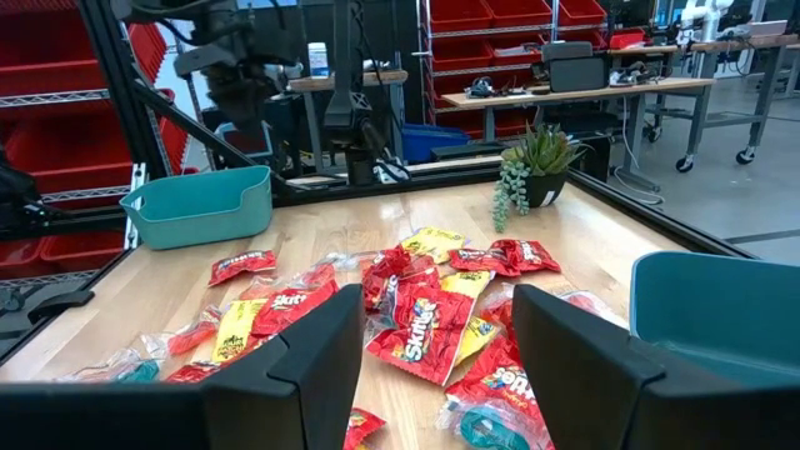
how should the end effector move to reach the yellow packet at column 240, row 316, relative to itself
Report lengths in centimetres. Left by 16.6 centimeters; down by 15.9 centimeters; forward by 23.7 centimeters.
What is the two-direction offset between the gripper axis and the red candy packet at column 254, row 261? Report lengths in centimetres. Left by 19.8 centimeters; down by 16.2 centimeters.
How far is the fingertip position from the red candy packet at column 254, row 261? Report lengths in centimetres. 44.6 centimeters.
